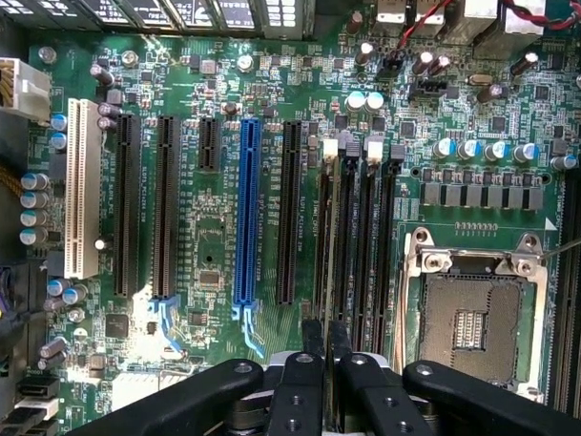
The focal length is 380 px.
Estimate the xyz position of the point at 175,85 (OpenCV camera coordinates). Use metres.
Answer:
(-0.058, -0.066, 0.188)

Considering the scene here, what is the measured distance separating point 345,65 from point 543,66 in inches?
3.89

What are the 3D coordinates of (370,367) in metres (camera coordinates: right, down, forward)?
(0.022, 0.041, 0.101)

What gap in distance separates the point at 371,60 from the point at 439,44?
35mm

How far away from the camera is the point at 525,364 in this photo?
190 millimetres

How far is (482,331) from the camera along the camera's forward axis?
18.9cm

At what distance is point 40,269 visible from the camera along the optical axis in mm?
183

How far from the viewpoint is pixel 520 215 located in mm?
188

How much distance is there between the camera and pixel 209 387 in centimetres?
8.9

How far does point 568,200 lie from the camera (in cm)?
18.6

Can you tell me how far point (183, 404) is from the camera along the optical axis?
81 mm

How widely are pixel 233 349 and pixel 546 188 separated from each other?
0.179 metres

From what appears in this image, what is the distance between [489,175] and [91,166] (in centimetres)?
19.5

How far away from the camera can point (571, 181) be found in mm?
185

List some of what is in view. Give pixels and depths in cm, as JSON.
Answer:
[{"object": "ram", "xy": [329, 241], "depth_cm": 18.3}, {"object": "bare processor socket", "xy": [469, 321], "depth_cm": 18.9}, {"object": "white latch", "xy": [329, 152], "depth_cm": 17.0}, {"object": "blue socket", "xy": [244, 213], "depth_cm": 18.2}]
